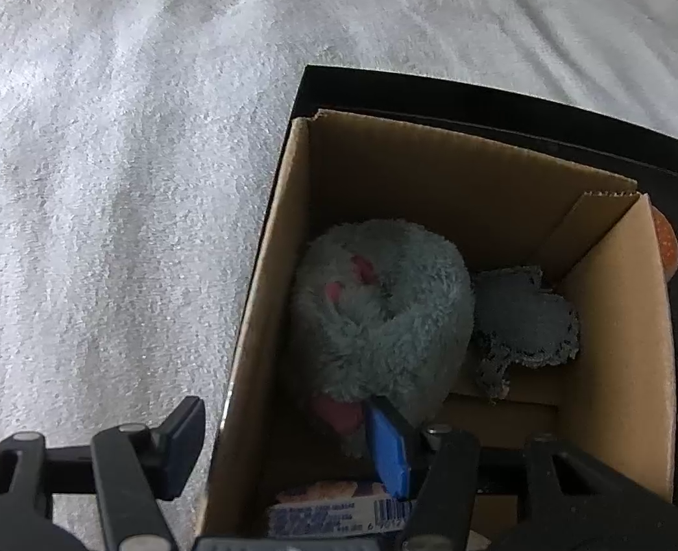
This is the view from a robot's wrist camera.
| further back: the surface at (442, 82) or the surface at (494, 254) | the surface at (442, 82) |
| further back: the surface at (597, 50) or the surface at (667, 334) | the surface at (597, 50) |
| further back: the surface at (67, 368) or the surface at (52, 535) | the surface at (67, 368) |
